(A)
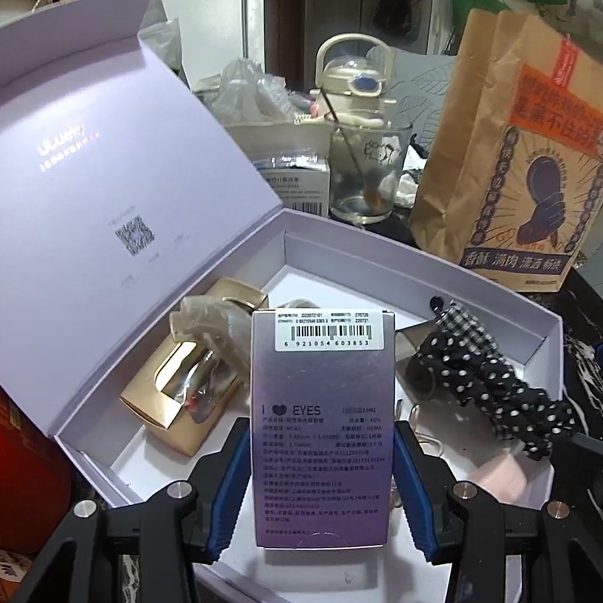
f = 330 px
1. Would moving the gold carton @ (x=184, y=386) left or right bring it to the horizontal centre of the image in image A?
right
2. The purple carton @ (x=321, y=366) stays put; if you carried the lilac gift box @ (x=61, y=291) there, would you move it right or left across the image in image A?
right
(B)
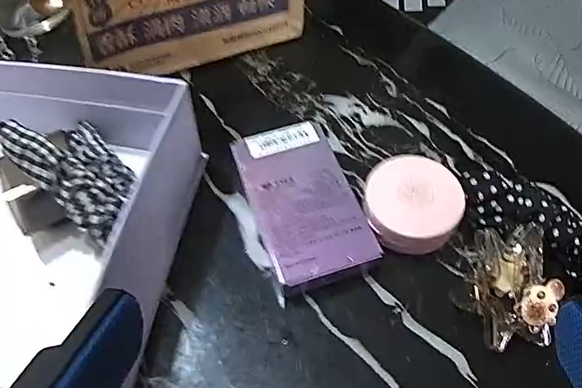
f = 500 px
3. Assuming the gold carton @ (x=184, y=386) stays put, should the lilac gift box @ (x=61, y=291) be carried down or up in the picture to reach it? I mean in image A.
down
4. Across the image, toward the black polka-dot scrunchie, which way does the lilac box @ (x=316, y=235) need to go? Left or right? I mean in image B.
right
